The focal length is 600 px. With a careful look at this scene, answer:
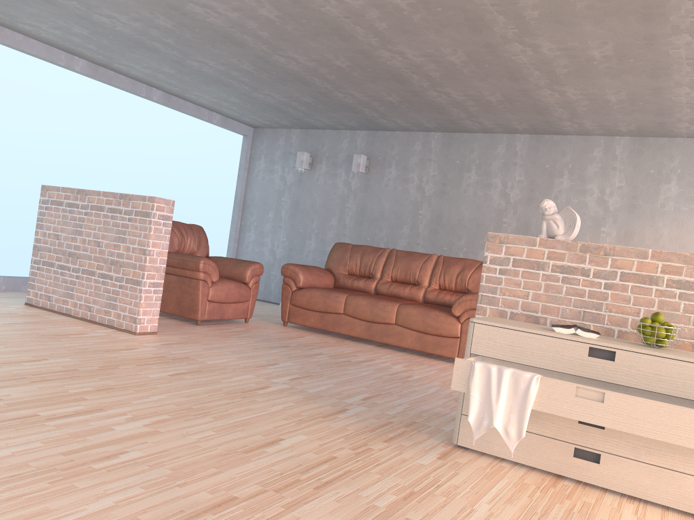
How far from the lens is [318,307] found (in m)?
5.99

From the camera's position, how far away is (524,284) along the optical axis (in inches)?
124

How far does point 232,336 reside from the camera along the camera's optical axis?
5094mm

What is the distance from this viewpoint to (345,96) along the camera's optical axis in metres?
6.31

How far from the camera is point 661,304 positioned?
112 inches

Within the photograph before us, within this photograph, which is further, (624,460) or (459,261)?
(459,261)

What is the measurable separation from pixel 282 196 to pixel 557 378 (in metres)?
6.18

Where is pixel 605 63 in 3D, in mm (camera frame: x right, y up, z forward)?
(1885, 1430, 4382)

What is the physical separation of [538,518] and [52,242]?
4487 millimetres

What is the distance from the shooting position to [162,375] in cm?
341

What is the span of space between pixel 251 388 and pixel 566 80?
11.5ft

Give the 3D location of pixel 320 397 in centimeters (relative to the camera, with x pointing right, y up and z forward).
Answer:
(-15, -78, 342)

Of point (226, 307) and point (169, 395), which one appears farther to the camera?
point (226, 307)

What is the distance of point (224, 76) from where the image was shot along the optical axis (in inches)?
244

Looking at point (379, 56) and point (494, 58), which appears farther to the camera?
point (379, 56)

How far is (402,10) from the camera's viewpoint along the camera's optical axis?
3954 mm

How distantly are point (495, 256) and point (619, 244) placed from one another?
3681 mm

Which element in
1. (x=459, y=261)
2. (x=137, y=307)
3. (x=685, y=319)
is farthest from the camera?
(x=459, y=261)

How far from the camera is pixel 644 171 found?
20.4 ft

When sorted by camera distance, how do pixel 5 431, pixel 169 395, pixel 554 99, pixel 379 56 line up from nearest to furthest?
pixel 5 431
pixel 169 395
pixel 379 56
pixel 554 99

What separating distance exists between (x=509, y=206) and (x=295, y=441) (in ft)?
16.3

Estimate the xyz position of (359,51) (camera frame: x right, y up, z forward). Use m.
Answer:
(0.10, 1.69, 4.85)

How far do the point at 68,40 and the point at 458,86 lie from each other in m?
3.71
